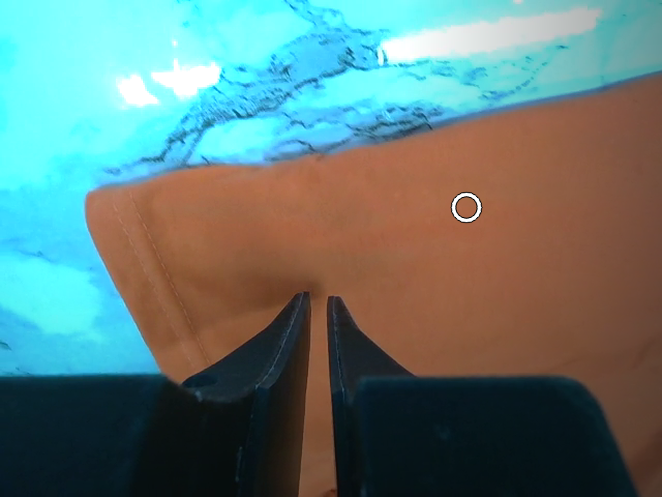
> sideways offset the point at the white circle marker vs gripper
0.057 m right
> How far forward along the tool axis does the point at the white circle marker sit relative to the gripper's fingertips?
0.030 m
